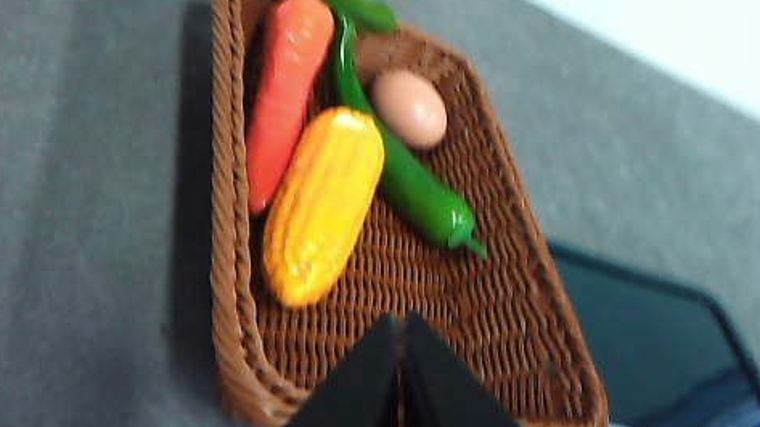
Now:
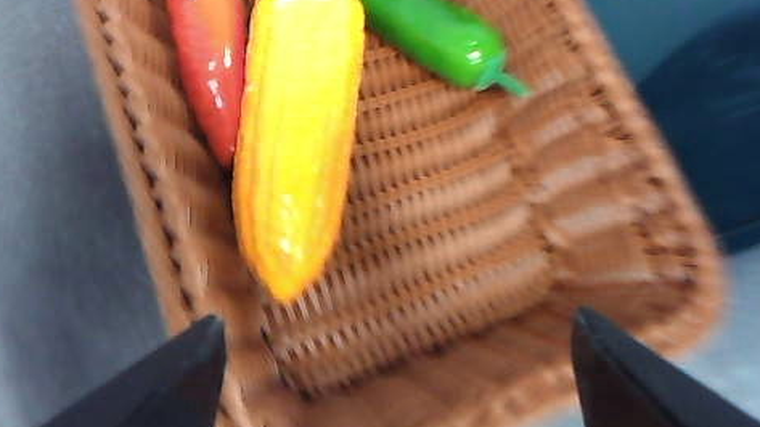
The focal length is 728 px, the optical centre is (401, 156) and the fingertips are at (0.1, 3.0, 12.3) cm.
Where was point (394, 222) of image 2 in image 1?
[361, 311]
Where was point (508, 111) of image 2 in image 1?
[461, 276]
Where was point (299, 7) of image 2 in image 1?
[347, 128]
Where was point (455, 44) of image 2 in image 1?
[440, 204]
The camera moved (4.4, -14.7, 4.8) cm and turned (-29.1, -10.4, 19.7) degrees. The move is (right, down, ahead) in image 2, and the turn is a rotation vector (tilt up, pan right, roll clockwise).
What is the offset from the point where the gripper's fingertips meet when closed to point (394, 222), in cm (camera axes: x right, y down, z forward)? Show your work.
Match in image 1: (361, 311)
Lens distortion: small
Corrected for the turn = (361, 311) rotated by (29.1, 10.4, -19.7) degrees = (485, -81)
Parallax in y = -81 − 222 = -303 px
Pixels from centre = -81 − 156 = -237 px
Depth = (focal length × move down − pixels from centre × move ahead) ÷ parallax = (728 × (-14.7) − (-237) × 4.8) ÷ (-303) = (-10701.6 − (-1137.6)) ÷ (-303) = -9564 ÷ (-303) = 31.6 cm
Right of the camera = (x − centre x) × depth ÷ focal length = (394 − 401) × 31.6 ÷ 728 = -0.3 cm
Down from the camera = (y − centre y) × depth ÷ focal length = (222 − 156) × 31.6 ÷ 728 = 2.9 cm
Offset = (right, down, depth) − fingertips = (-0.3, 2.9, 31.6) − (0.1, 3.0, 12.3) = (-0.4, -0.1, 19.3) cm
Between the fingers? no
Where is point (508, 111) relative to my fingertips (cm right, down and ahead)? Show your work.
Match in image 1: (461, 276)
Lens distortion: small
Corrected for the turn = (461, 276) rotated by (29.1, 10.4, -19.7) degrees = (578, -157)
Parallax in y = -157 − 111 = -268 px
Pixels from centre = -157 − 156 = -313 px
Depth = (focal length × move down − pixels from centre × move ahead) ÷ parallax = (728 × (-14.7) − (-313) × 4.8) ÷ (-268) = (-10701.6 − (-1502.4)) ÷ (-268) = -9199.2 ÷ (-268) = 34.3 cm
Right of the camera = (x − centre x) × depth ÷ focal length = (508 − 401) × 34.3 ÷ 728 = 5.0 cm
Down from the camera = (y − centre y) × depth ÷ focal length = (111 − 156) × 34.3 ÷ 728 = -2.1 cm
Offset = (right, down, depth) − fingertips = (5.0, -2.1, 34.3) − (0.1, 3.0, 12.3) = (4.9, -5.1, 22.0) cm
Between the fingers? no
